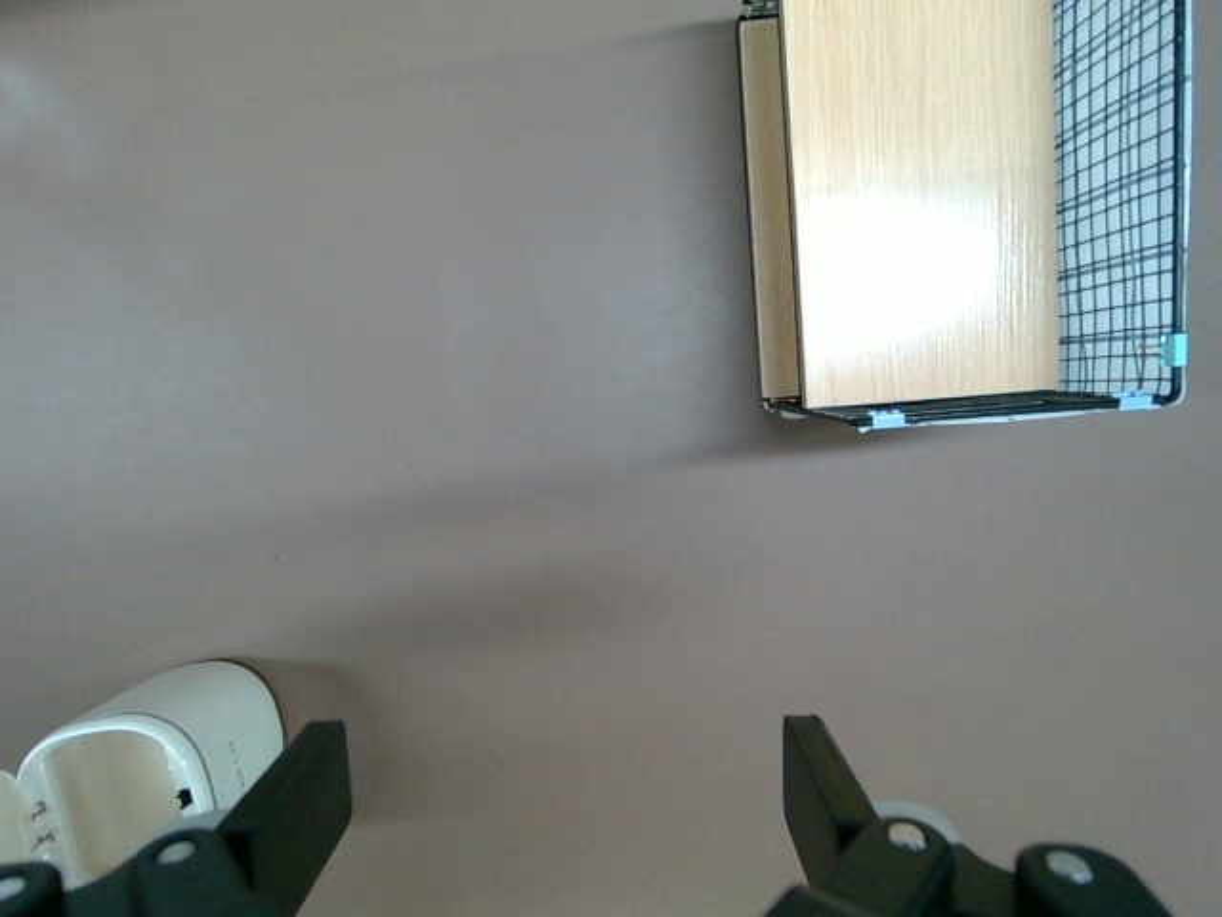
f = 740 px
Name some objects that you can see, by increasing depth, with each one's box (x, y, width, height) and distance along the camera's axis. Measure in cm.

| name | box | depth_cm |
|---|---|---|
| black wire basket | [769, 0, 422, 430] | 37.4 |
| light wooden board | [781, 0, 277, 407] | 42.6 |
| white plastic container | [0, 661, 283, 227] | 50.2 |
| light wooden board | [739, 19, 61, 380] | 56.4 |

